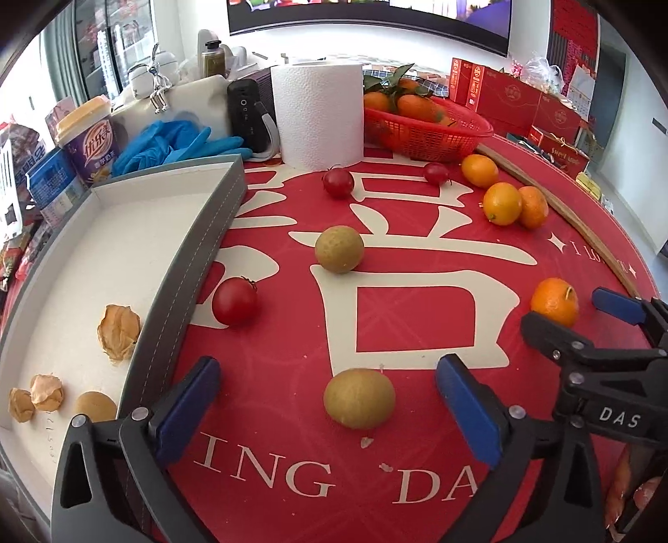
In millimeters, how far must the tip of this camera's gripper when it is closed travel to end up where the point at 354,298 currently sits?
32

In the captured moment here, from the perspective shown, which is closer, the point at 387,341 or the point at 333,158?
the point at 387,341

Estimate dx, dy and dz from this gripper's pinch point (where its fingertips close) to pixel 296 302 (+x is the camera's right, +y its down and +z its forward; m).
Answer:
(-0.016, -0.025, 0.005)

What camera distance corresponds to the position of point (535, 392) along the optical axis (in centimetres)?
9.7

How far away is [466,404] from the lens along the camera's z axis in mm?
75

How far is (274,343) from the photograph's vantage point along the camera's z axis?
0.122 meters

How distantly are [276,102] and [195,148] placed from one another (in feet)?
0.284

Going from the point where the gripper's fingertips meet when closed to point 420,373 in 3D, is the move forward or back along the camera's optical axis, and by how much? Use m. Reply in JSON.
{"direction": "back", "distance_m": 0.020}

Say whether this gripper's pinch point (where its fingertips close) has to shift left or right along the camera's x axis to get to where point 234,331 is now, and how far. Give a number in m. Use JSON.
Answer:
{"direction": "left", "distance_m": 0.048}

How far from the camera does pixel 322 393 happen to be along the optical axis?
107mm

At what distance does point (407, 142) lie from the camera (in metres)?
0.213

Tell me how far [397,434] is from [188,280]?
12.7 cm

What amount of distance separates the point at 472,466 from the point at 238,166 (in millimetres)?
234

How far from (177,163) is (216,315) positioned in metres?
0.155

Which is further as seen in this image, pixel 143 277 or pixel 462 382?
pixel 143 277

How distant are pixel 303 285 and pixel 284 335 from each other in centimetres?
3.2

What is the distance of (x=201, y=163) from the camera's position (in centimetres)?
17.8

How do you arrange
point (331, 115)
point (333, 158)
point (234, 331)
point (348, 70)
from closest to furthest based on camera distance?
point (234, 331), point (348, 70), point (331, 115), point (333, 158)

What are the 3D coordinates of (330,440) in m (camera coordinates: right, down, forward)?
(0.001, 0.066, 0.095)

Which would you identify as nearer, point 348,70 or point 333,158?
point 348,70

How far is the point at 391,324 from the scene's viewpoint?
0.127 meters

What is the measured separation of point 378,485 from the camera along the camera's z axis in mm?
82

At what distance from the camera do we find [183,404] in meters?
0.072

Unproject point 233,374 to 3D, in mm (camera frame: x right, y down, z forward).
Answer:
(-45, 43, 112)

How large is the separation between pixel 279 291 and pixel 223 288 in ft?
0.107

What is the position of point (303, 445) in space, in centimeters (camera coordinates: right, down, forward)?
(-1.0, 6.8, 9.3)

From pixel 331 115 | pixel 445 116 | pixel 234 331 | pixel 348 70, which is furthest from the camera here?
pixel 445 116
